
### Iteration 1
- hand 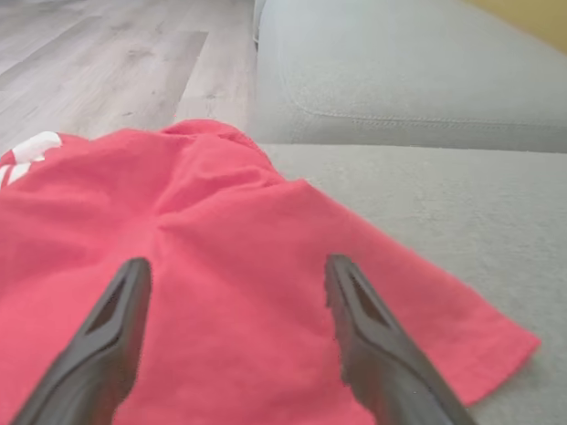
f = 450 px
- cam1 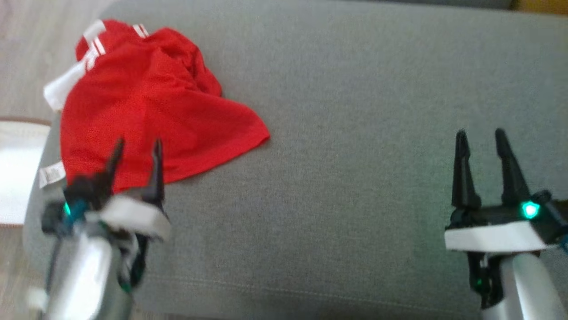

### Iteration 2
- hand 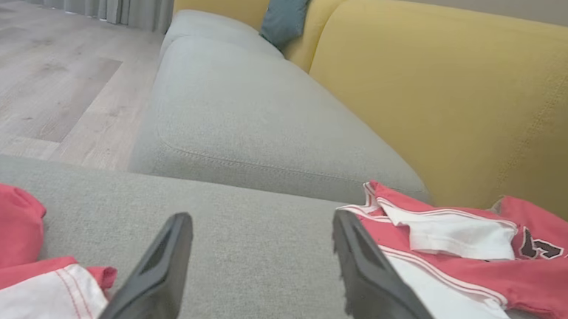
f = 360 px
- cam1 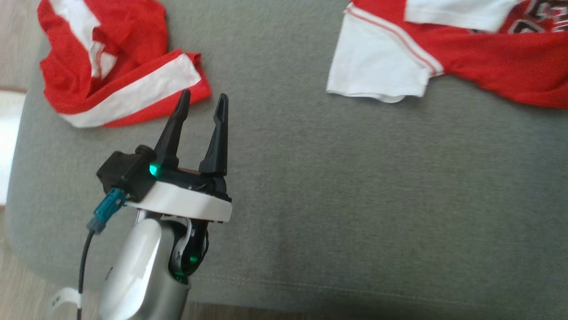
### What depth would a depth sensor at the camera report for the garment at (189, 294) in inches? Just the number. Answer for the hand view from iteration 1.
7.4

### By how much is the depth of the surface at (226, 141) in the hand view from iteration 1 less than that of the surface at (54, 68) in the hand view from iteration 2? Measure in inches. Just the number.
57.6

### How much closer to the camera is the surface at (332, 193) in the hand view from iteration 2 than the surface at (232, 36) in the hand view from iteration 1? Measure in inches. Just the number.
61.7

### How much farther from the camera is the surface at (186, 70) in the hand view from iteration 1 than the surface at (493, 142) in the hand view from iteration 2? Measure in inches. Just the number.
42.0

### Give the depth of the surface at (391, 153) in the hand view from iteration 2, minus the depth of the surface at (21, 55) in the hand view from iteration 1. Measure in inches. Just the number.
-39.8

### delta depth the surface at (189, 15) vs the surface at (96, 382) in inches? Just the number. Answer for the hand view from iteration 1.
96.8

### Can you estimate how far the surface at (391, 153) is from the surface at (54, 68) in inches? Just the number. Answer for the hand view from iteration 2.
66.3

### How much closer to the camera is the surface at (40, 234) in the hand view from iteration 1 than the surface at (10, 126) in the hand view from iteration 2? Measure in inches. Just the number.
34.7

